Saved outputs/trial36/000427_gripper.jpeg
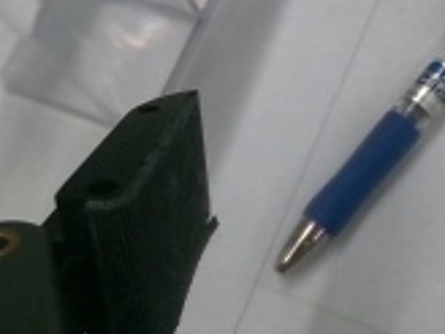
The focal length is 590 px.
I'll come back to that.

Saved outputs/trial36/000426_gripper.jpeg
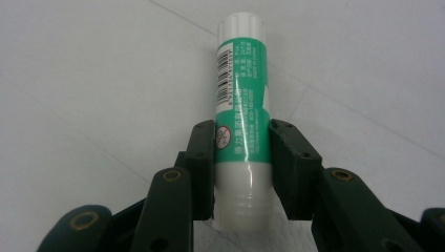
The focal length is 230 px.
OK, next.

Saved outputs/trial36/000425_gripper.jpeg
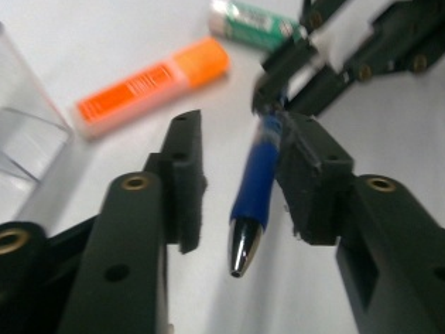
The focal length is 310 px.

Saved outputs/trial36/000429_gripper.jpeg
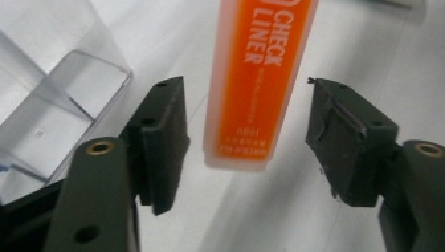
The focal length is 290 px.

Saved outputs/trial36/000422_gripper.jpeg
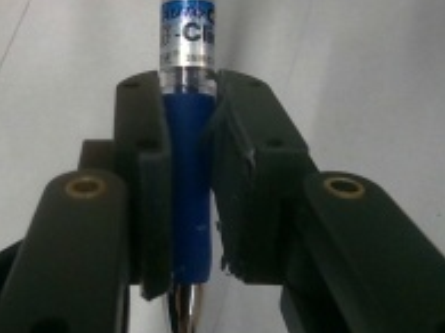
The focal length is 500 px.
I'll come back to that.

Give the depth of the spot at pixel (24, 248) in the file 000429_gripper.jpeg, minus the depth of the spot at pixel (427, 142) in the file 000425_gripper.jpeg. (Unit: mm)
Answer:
-155 mm
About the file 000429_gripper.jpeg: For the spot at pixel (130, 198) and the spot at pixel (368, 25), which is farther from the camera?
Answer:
the spot at pixel (368, 25)
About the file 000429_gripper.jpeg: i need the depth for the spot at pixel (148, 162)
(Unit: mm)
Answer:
approx. 82 mm
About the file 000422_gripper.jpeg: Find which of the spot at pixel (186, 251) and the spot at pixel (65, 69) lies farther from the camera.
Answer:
the spot at pixel (65, 69)
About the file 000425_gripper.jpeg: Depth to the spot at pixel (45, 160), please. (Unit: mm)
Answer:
approx. 192 mm
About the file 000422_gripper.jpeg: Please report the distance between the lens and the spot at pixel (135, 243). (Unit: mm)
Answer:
approx. 84 mm
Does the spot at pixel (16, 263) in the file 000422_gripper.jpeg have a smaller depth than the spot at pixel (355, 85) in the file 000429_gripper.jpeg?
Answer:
yes
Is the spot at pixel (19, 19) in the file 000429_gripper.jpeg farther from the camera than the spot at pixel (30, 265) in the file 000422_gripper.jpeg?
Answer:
yes
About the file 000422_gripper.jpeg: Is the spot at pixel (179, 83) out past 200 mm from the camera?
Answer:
no
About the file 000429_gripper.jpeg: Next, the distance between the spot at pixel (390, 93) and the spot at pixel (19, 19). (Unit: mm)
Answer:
approx. 184 mm
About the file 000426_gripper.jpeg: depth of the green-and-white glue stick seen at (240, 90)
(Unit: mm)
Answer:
approx. 90 mm
